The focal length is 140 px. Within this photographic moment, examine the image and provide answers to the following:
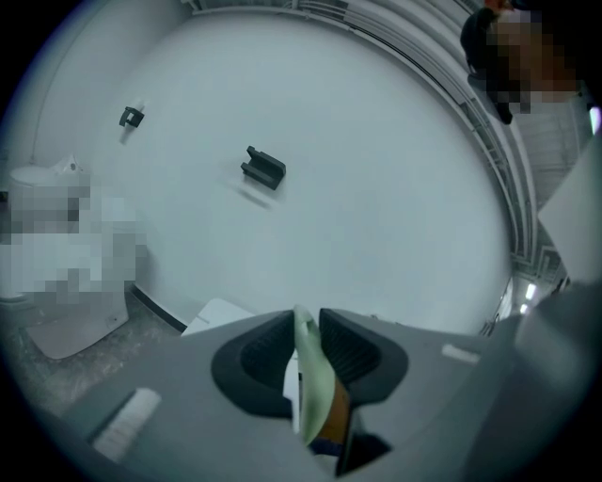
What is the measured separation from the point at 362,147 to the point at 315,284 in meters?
0.733

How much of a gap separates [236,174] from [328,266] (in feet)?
2.025

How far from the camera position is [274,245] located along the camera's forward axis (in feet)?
2.099

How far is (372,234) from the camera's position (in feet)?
2.200

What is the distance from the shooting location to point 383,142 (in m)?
0.609

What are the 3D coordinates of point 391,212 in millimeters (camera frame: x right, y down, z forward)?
(460, -149, 663)

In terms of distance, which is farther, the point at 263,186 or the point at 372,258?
the point at 372,258

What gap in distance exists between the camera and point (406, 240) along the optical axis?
0.692 meters

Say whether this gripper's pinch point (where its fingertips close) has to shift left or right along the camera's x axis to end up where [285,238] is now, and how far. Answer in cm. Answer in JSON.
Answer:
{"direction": "left", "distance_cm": 9.1}

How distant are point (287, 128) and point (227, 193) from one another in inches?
16.51

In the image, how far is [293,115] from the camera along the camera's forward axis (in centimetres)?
55.7

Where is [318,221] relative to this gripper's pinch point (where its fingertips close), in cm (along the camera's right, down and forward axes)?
(6.0, -14.1, 53.1)

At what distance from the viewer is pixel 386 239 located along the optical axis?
0.680 metres

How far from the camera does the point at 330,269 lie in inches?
26.68

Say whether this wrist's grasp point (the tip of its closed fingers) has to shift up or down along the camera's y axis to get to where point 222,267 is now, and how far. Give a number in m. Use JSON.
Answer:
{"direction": "down", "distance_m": 0.079}

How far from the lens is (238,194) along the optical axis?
0.595 m

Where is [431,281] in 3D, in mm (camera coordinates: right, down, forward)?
(875, 282, 756)

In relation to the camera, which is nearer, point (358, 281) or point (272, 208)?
point (272, 208)

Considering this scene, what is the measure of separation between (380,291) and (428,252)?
41.0 cm

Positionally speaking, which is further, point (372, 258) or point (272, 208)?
point (372, 258)

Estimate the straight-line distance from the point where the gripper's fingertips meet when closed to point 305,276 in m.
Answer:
0.574

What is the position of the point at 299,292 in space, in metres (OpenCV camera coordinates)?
(-0.020, 0.257, 0.680)

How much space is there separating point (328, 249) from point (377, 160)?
526 millimetres

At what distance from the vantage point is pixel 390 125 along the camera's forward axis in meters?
0.597

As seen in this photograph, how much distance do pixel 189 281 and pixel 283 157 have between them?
0.788 metres
